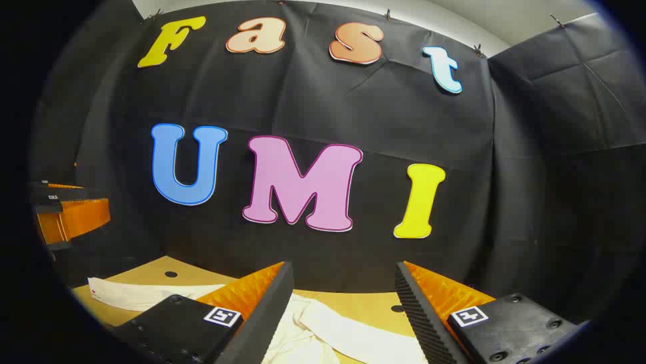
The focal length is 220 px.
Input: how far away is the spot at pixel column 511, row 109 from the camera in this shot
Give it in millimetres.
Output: Approx. 690 millimetres.
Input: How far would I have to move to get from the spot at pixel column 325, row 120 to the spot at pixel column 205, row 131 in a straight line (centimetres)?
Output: Approx. 40.7 centimetres.
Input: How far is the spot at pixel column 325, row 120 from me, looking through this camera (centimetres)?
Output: Approx. 65.3 centimetres.
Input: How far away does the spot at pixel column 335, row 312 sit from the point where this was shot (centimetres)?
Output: Approx. 58.4 centimetres.
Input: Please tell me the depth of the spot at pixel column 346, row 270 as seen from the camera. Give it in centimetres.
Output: Approx. 72.3 centimetres.
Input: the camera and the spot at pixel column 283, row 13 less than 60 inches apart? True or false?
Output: True.
